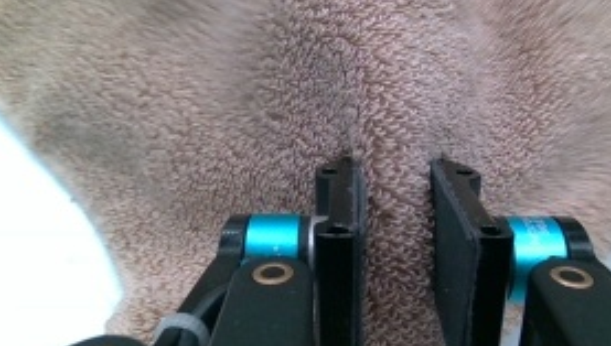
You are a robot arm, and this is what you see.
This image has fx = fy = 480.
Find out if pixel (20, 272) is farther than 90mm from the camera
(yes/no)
yes

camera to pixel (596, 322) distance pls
5.7cm or so.

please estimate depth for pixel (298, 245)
Roughly 8.3cm from the viewpoint.

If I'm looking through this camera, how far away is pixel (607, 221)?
12.8cm or so.

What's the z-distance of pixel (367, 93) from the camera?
That's 11.5cm.

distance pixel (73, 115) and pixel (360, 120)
Just about 9.6cm.

